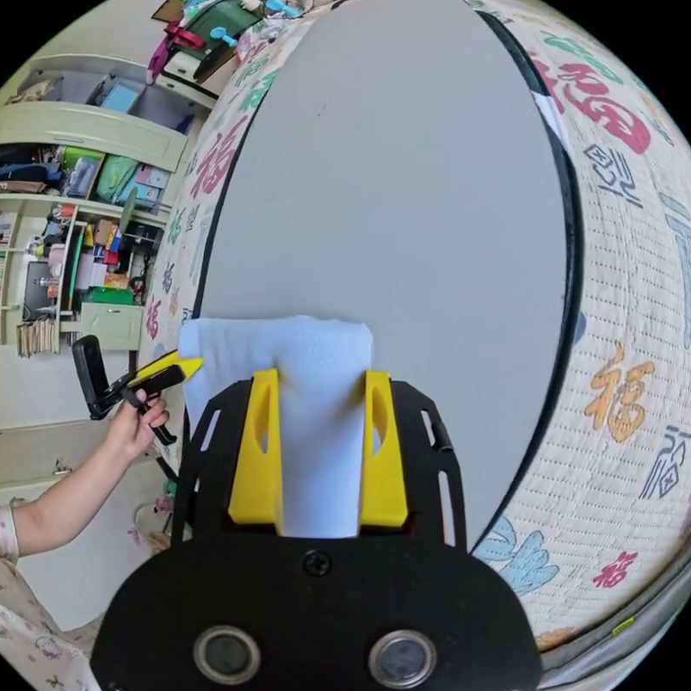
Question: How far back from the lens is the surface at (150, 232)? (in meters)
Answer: 1.842 meters.

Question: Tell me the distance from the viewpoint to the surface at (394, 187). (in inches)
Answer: 8.8 inches.

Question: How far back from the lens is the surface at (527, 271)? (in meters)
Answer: 0.158 meters.

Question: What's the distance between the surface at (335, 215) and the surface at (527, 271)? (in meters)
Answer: 0.203 meters.

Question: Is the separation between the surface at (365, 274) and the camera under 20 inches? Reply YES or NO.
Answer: YES.

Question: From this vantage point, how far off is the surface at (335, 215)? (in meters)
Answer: 0.261 meters.

